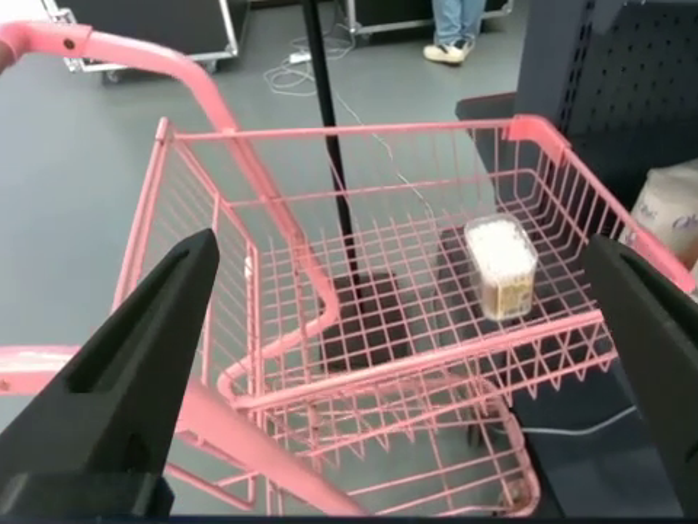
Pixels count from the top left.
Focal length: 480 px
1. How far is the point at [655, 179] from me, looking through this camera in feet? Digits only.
1.8
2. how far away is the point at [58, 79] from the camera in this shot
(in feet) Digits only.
8.8
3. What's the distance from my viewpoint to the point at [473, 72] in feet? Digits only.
7.5
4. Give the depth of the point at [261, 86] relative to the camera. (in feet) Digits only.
8.0
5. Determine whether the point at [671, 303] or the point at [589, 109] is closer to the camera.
point at [671, 303]
